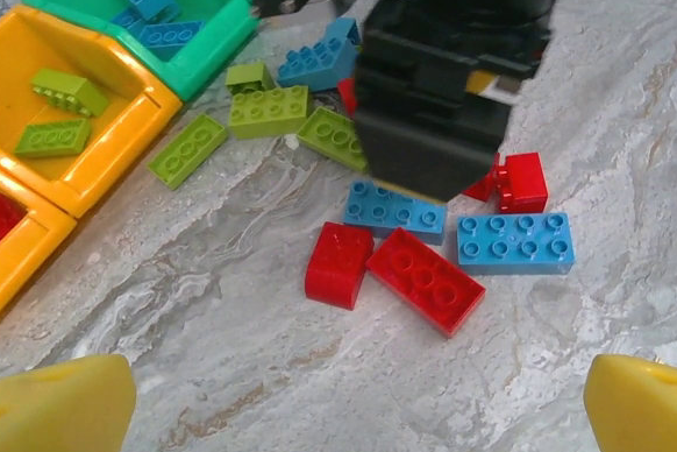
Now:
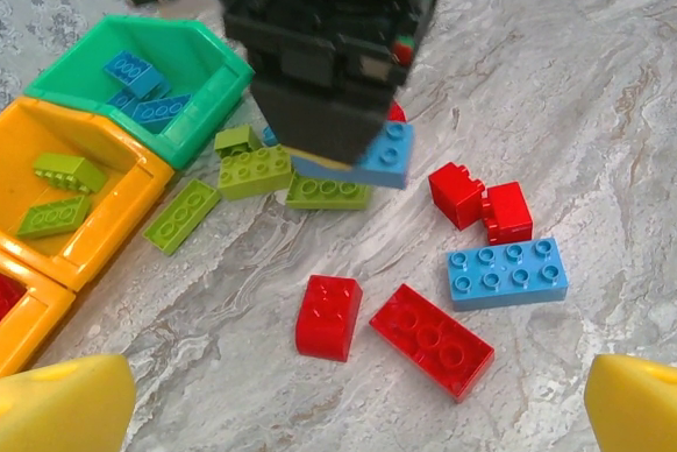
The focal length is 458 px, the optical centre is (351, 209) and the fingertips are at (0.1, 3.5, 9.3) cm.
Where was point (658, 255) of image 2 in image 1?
[665, 240]
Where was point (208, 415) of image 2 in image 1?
[207, 351]
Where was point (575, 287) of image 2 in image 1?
[579, 262]
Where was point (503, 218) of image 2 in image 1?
[518, 188]
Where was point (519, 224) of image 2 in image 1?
[534, 196]
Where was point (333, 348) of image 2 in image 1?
[342, 297]
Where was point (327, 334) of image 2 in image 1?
[337, 282]
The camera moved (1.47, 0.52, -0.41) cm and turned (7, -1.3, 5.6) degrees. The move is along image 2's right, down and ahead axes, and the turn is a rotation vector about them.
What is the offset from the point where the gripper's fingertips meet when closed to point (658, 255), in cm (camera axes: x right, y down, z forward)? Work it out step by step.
Match in image 1: (665, 240)
Lens distortion: small
With the camera's turn undone = (665, 240) rotated by (-7, 1.3, -5.6) degrees = (689, 265)
Parallax in x = 689 − 658 = 31 px
Pixels from centre = 689 − 351 = 338 px
Depth = (focal length × move right − pixels from centre × move ahead) ÷ parallax = (458 × 1.47 − 338 × (-0.41)) ÷ 31 = (673.26 − (-138.58)) ÷ 31 = 811.84 ÷ 31 = 26.2 cm
Right of the camera ≈ 17.9 cm
Down from the camera ≈ 2.7 cm
Offset = (right, down, depth) − fingertips = (17.9, 2.7, 26.2) − (0.1, 3.5, 9.3) = (17.8, -0.8, 16.9) cm
Between the fingers? no
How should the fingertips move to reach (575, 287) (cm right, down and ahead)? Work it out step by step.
Match in image 1: (579, 262)
Lens distortion: small
With the camera's turn undone = (579, 262) rotated by (-7, 1.3, -5.6) degrees = (604, 297)
Parallax in x = 604 − 575 = 29 px
Pixels from centre = 604 − 351 = 253 px
Depth = (focal length × move right − pixels from centre × move ahead) ÷ parallax = (458 × 1.47 − 253 × (-0.41)) ÷ 29 = (673.26 − (-103.73)) ÷ 29 = 776.99 ÷ 29 = 26.8 cm
Right of the camera = (x − centre x) × depth ÷ focal length = (575 − 351) × 26.8 ÷ 458 = 13.1 cm
Down from the camera = (y − centre y) × depth ÷ focal length = (287 − 209) × 26.8 ÷ 458 = 4.6 cm
Offset = (right, down, depth) − fingertips = (13.1, 4.6, 26.8) − (0.1, 3.5, 9.3) = (13.0, 1.1, 17.5) cm
Between the fingers? no
